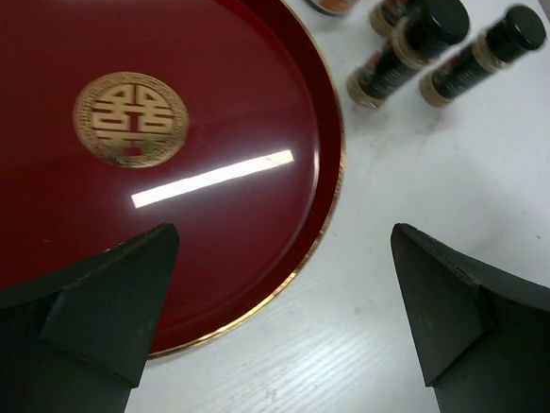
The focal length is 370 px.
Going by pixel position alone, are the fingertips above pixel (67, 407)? yes
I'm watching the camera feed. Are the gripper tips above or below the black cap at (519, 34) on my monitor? below
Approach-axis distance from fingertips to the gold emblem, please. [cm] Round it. 11
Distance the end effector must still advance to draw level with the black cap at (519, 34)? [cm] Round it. 19
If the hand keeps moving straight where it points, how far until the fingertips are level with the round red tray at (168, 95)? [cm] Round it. 14
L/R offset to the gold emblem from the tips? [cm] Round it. 11 to the left
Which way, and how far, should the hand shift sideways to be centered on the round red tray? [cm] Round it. 9 to the left
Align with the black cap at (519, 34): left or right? right
